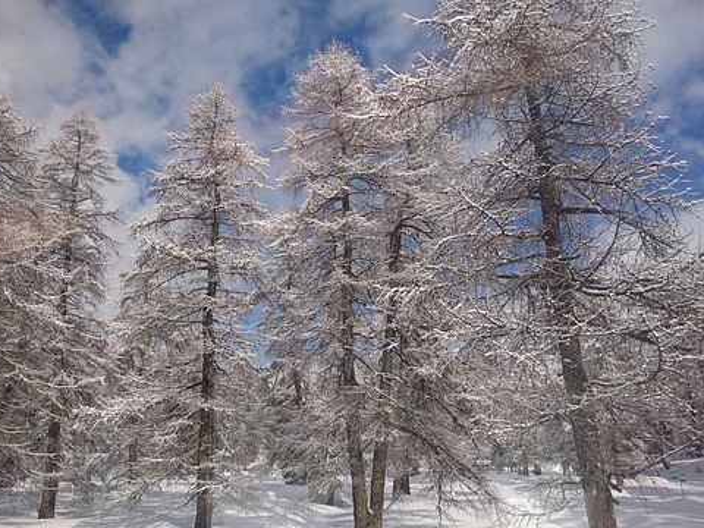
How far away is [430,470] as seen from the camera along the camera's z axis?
11.2m

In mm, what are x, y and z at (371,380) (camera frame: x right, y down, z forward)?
(431, 2714, 11398)

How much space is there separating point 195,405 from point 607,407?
9213 millimetres

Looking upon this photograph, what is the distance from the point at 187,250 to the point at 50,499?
9.90m

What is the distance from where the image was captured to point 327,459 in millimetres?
10667

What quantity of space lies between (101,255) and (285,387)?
9.12m

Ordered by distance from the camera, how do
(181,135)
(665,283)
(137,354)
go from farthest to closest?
(137,354) > (181,135) > (665,283)

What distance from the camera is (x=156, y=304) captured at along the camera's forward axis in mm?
12496

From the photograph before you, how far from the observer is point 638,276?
5.41 meters

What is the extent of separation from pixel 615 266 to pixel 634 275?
0.92 m

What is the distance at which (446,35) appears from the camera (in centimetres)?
685

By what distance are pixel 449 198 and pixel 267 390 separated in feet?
30.7

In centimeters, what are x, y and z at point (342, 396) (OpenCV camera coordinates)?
(-24, 293, 1075)

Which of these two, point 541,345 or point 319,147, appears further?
point 319,147

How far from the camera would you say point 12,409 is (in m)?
11.8

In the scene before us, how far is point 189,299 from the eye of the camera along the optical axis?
40.6 ft

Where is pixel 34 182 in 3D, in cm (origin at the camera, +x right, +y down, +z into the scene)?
(-853, -219, 1230)

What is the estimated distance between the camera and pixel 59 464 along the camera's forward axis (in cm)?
1414

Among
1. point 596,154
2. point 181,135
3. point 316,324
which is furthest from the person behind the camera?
point 181,135

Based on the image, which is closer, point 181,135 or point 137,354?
point 181,135

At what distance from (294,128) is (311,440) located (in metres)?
8.12

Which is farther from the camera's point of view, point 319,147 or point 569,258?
point 319,147

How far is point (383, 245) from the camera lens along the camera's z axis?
42.1 feet
